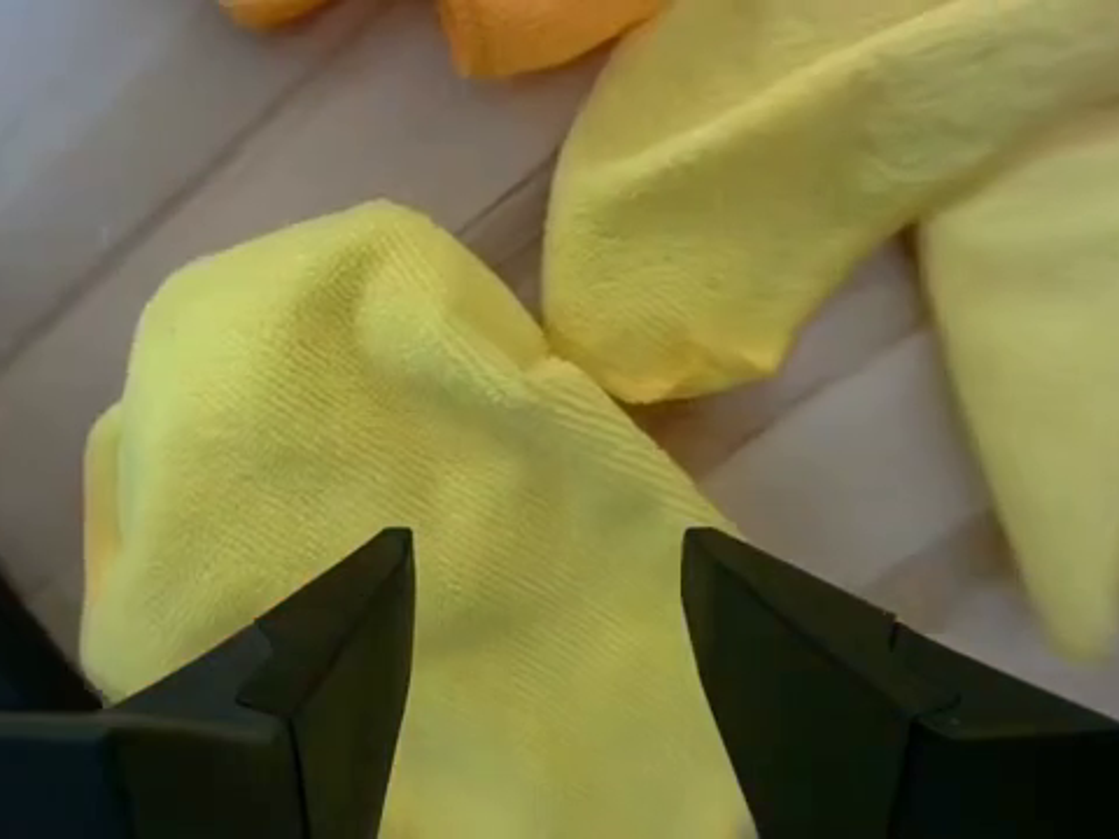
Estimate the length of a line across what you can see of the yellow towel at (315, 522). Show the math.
Physical span ~ 14.8 cm
Endpoints: (87, 522), (719, 522)
Apparent span = 719 - 87 = 632 px
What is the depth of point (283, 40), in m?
0.189
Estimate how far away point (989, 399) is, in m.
0.163
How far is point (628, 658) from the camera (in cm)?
17.6
